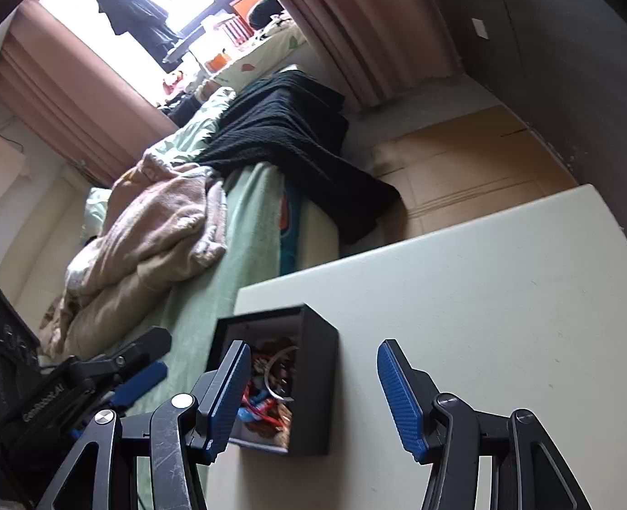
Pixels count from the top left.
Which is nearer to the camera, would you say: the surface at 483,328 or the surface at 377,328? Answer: The surface at 483,328
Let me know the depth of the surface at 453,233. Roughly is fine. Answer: 23 cm
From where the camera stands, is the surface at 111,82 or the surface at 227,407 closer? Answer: The surface at 227,407
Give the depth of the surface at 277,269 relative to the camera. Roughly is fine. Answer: 47 cm
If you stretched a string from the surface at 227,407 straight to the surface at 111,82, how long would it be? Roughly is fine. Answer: 193 cm
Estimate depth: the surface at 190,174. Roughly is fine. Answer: 53 cm
